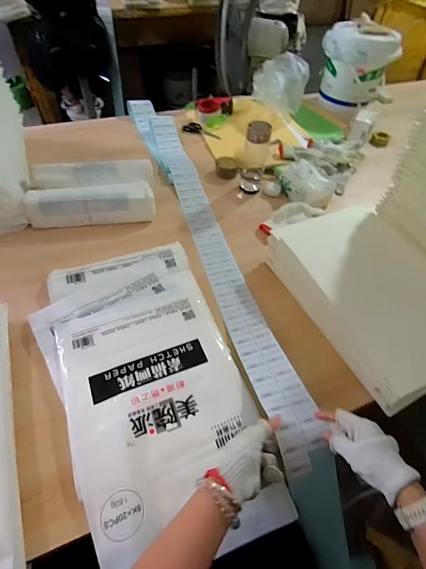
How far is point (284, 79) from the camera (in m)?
1.111
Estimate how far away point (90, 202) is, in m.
0.760
